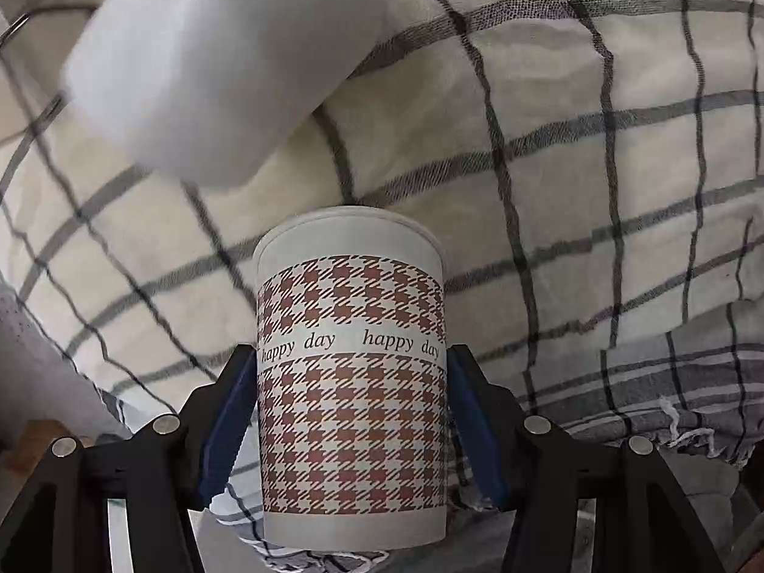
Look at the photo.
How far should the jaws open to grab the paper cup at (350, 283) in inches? Approximately 2.1 in
